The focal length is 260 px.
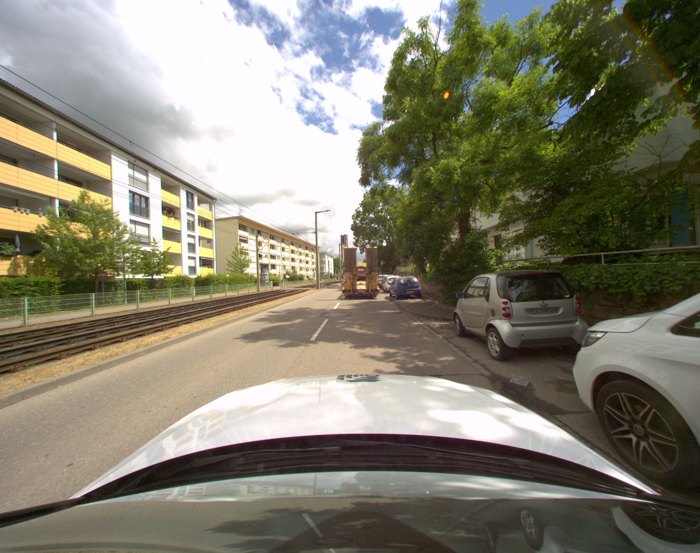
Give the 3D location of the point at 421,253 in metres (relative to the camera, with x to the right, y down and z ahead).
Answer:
(2.44, -0.79, 9.65)

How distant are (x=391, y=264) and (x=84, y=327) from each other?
1389 inches

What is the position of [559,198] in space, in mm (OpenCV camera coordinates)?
(5489, -2034, 7007)

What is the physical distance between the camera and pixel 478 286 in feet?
17.7

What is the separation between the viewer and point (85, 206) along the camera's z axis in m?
17.7

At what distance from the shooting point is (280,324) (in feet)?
27.8

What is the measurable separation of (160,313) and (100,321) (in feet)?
6.98

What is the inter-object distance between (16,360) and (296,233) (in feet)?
92.1

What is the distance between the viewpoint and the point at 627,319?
211 centimetres

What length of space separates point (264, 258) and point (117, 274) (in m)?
47.7

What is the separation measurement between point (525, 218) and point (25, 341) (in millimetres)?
15020

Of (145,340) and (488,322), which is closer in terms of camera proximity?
(488,322)

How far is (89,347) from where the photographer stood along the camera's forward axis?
656cm

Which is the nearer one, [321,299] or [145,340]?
[145,340]

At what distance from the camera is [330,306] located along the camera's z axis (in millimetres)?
13246

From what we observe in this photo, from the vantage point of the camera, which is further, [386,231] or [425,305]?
[386,231]

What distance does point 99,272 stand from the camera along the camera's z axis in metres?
18.4

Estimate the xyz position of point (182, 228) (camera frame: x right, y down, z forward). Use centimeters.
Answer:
(-2081, -559, 3165)

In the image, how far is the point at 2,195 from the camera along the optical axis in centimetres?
1720

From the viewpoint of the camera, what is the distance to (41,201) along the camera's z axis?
729 inches

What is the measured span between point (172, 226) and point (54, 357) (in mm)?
29046

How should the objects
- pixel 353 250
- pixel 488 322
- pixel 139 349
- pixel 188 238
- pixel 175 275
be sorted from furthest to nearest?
pixel 188 238 > pixel 175 275 > pixel 353 250 > pixel 139 349 > pixel 488 322

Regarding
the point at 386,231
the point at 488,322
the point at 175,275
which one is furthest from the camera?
the point at 386,231
